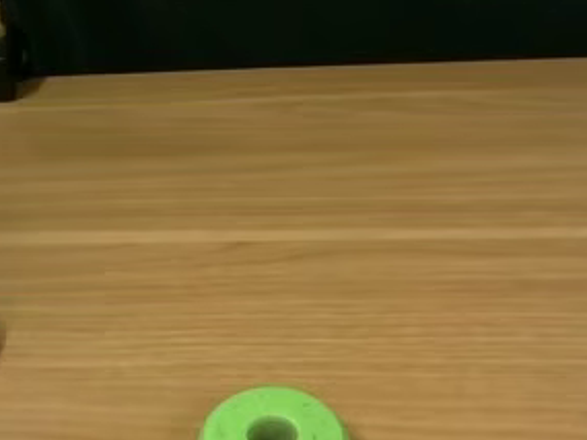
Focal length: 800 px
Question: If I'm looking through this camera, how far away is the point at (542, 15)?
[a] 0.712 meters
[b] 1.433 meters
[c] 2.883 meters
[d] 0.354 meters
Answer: [a]

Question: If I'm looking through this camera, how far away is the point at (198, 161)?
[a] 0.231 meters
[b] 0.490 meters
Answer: [b]

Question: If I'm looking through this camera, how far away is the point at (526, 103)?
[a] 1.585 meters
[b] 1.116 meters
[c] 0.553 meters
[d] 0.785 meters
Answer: [c]

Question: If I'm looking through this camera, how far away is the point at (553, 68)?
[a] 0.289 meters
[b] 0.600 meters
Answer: [b]

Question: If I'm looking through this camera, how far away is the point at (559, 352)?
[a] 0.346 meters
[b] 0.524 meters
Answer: [a]

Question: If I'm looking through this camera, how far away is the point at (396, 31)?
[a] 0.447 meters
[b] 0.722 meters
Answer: [b]

